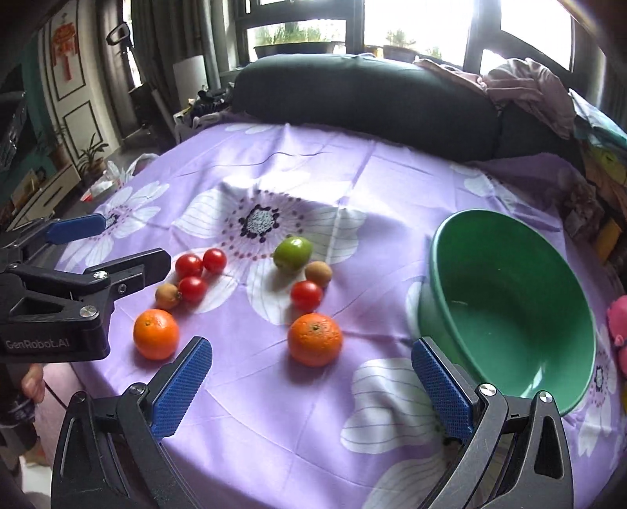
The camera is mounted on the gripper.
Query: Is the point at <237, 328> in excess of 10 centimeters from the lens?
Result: yes
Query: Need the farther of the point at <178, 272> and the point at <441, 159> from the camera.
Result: point at <441, 159>
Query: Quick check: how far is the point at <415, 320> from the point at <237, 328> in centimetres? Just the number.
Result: 14.8
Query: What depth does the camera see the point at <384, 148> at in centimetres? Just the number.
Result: 43.2
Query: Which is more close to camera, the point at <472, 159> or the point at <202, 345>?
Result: point at <202, 345>
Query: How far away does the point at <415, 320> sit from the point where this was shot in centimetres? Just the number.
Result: 16.7
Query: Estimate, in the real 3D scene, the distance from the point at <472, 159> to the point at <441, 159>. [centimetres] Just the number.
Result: 9.8
